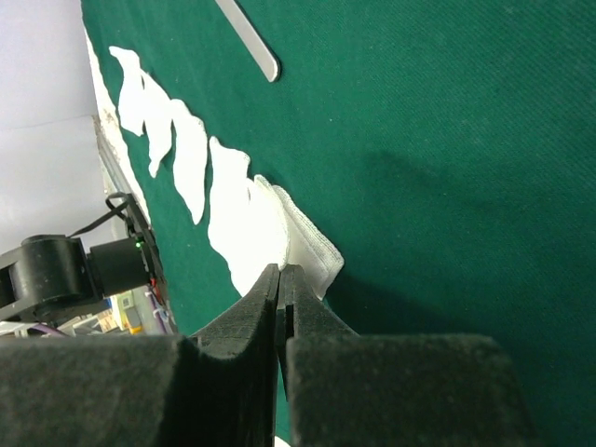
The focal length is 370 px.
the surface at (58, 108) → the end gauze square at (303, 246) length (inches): 23
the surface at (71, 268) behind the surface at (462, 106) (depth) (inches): 12
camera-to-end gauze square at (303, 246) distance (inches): 6
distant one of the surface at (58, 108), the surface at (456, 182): surface at (58, 108)
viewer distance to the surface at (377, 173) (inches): 4
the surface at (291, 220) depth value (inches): 6
